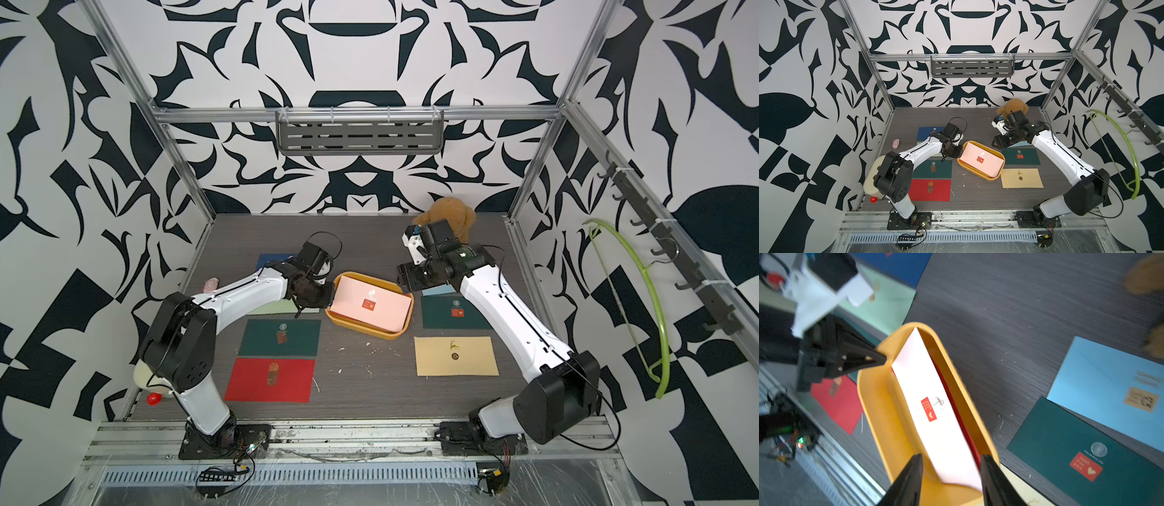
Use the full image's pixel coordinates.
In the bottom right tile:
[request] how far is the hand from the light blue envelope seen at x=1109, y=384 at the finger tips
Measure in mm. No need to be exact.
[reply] 278
